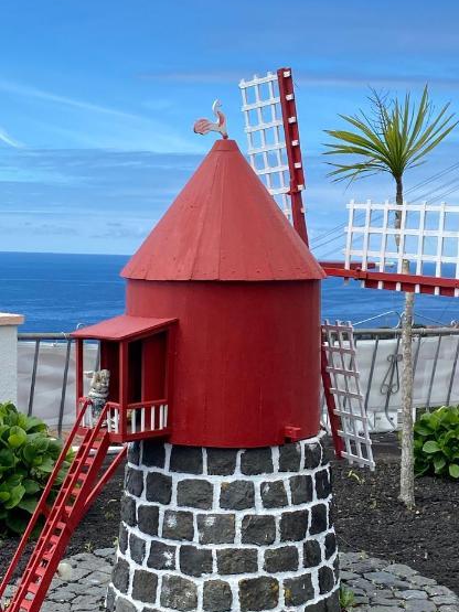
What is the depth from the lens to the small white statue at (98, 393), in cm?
686.3
